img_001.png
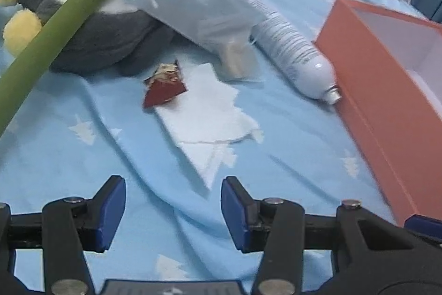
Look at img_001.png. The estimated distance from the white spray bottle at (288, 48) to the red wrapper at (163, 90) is 201mm.
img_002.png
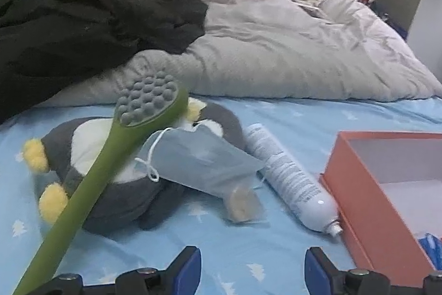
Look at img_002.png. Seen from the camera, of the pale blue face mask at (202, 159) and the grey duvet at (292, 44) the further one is the grey duvet.
